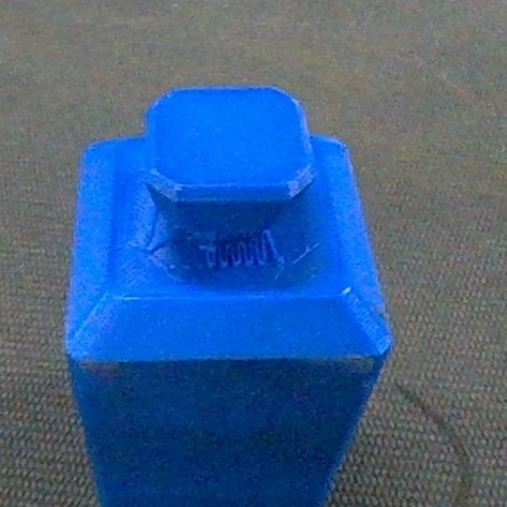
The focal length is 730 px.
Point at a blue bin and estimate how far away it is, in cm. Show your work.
Pixel: (230, 334)
Edge pixels: (68, 309), (384, 309)
Apparent size = 384 - 68 = 316 px
Physical size ~ 4.6 cm
Depth = focal length * physical size / apparent size = 730 * 4.6 / 316 = 10.6 cm
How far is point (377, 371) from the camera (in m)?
0.108
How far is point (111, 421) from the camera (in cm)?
11.9
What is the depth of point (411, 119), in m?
0.247
